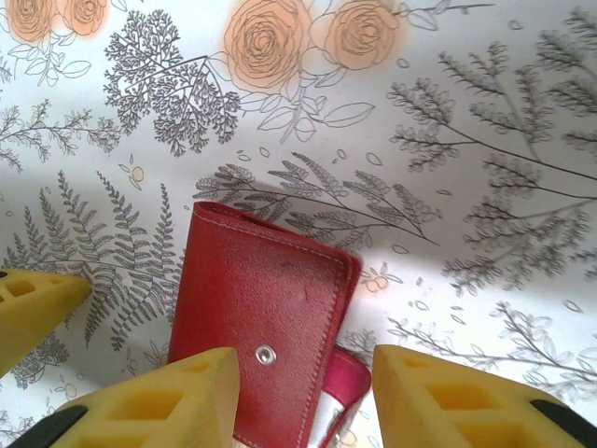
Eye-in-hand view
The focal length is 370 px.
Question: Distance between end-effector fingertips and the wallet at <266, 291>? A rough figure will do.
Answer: 2 in

